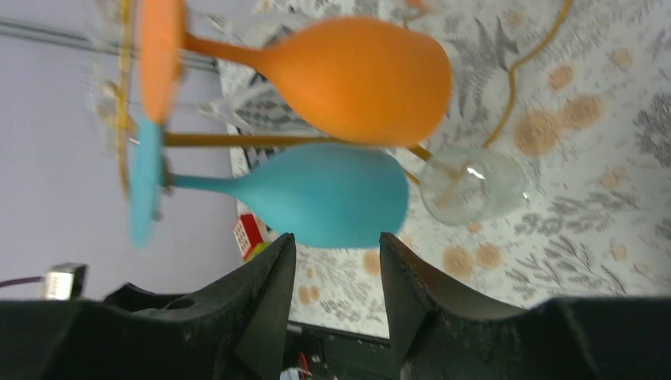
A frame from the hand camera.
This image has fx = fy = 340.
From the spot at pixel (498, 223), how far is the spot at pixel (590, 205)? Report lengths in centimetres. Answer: 8.9
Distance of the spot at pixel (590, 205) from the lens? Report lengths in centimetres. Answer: 31.0
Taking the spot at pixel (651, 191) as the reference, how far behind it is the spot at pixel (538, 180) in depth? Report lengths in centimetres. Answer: 6.5
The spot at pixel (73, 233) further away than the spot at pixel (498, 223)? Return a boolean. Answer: true
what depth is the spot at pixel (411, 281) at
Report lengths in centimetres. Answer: 8.8
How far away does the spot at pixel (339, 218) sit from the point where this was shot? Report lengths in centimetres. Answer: 22.0
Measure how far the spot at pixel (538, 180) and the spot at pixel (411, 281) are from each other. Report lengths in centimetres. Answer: 31.5
